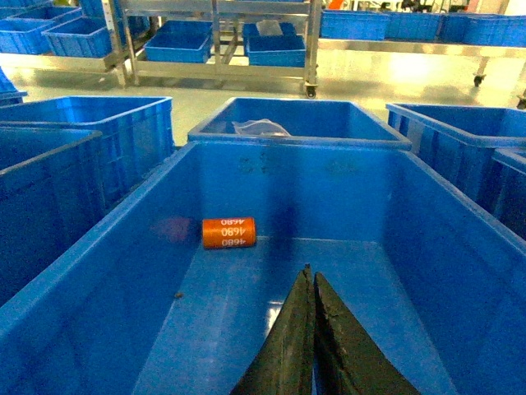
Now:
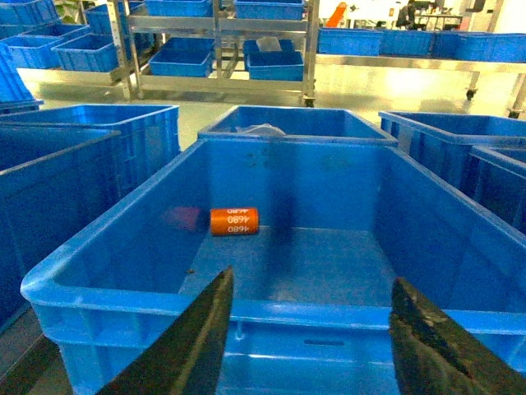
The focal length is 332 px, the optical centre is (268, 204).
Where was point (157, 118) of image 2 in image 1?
[147, 113]
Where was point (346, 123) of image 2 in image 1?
[351, 117]
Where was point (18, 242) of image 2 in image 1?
out of view
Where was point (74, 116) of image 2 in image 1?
[60, 109]
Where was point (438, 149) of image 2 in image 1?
[454, 151]
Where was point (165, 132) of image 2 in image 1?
[157, 128]
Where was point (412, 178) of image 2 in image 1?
[431, 193]
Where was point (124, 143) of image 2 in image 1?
[109, 143]
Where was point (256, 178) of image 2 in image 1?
[254, 185]
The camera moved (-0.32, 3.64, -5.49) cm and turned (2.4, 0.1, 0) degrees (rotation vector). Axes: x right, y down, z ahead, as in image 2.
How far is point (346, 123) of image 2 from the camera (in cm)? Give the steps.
In image 1: (351, 117)
Lens distortion: small
Corrected for the turn = (351, 117) rotated by (-2.4, -0.1, 0) degrees = (350, 132)
Parallax in y = 132 - 123 = 9 px, too small to triangulate
Estimated depth ≈ 95.2 cm
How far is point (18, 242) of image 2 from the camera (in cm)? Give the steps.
In image 1: out of view, so can't triangulate
Estimated depth ≈ 36.2 cm
